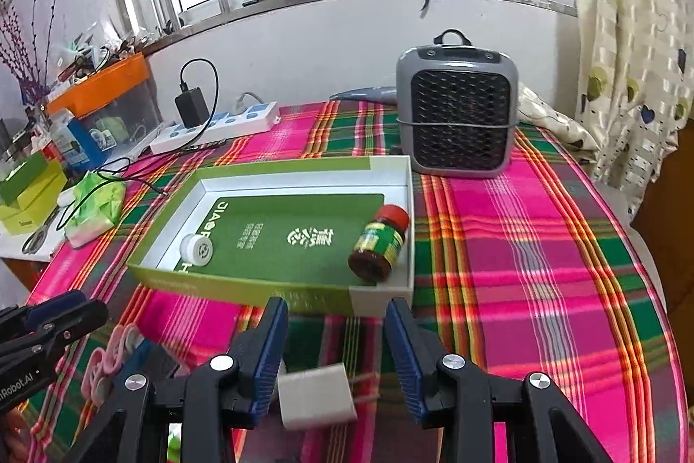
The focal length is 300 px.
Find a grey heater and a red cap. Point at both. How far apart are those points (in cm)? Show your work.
Grey heater: pixel (457, 114), depth ≈ 23.4 cm
Red cap: pixel (392, 216), depth ≈ 21.5 cm
Difference across the image ≈ 11.3 cm
Depth difference = 23.4 - 21.5 = 1.9 cm
Total distance = √(difference across the image² + depth difference²) = √(11.3² + 1.9²) = 11.5 cm
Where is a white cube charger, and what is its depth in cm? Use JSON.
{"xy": [317, 395], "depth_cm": 14.0}
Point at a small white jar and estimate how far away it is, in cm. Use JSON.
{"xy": [199, 248], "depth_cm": 23.7}
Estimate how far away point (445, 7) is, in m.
0.446
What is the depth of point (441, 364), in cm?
7.4
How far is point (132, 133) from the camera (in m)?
0.565
